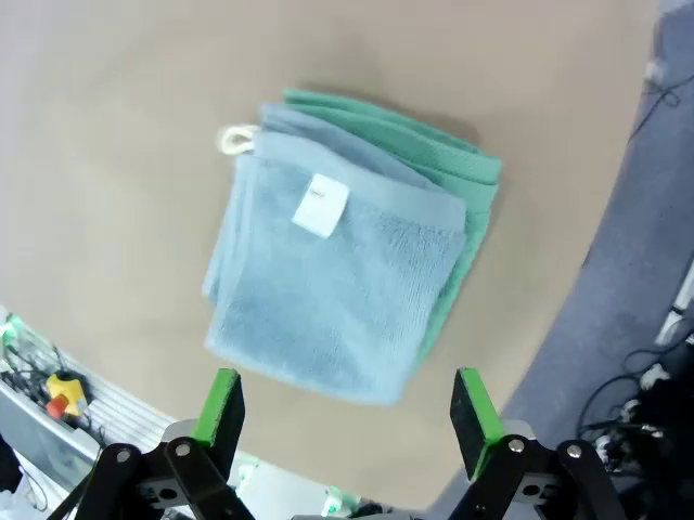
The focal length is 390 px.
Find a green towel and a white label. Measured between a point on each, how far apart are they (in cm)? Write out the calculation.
Green towel: at (460, 173), depth ≈ 23.9 cm
White label: at (321, 205), depth ≈ 24.9 cm
Difference in the image plane ≈ 9.1 cm
Depth difference = 24.9 − 23.9 = 1.0 cm
Straight-line distance = √(difference in the image plane² + depth difference²) = √(9.1² + 1.0²) = 9.2 cm
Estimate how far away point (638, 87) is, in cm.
21.5
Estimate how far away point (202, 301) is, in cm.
36.0
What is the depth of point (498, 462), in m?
0.081
